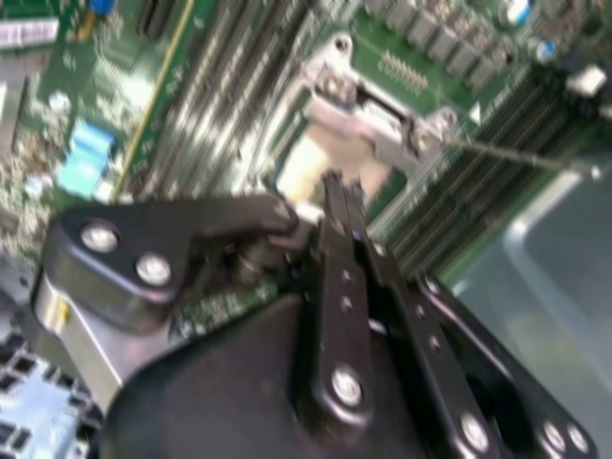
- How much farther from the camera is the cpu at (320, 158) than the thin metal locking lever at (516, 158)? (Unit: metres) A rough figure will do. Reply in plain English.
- 0.04 m behind.
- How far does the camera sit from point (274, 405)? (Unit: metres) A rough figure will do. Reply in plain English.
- I'd say 0.06 m.
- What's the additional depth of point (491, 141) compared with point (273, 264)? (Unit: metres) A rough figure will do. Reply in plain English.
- 0.06 m.
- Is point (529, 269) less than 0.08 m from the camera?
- no
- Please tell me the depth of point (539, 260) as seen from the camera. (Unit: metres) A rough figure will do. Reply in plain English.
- The depth is 0.17 m.
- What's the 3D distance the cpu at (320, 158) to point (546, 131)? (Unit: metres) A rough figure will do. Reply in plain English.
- Looks like 0.10 m.
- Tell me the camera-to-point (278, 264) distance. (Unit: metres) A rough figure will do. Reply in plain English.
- Roughly 0.11 m.
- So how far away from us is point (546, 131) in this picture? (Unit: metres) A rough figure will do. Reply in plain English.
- Roughly 0.17 m from the viewpoint.
